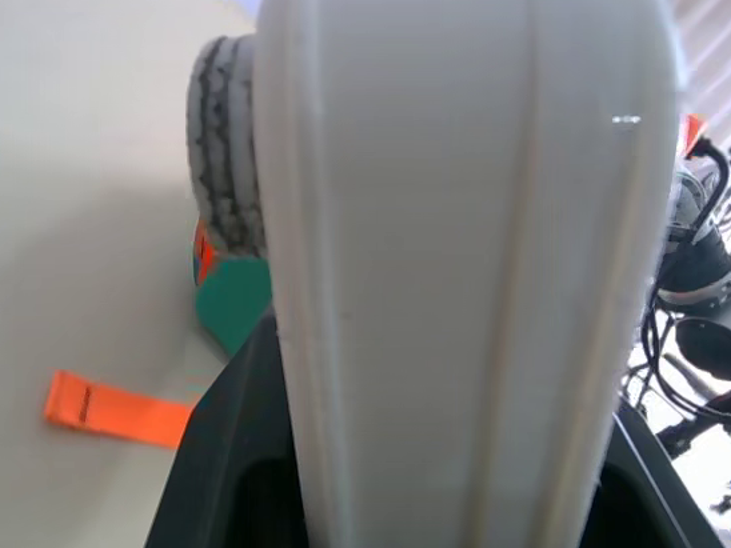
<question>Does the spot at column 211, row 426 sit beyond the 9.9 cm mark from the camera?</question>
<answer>No</answer>
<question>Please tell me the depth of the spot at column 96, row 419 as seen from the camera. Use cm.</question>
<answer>21.3</answer>
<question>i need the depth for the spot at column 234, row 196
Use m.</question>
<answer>0.061</answer>
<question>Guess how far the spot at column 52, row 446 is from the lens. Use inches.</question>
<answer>7.7</answer>
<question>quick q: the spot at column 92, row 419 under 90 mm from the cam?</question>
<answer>No</answer>
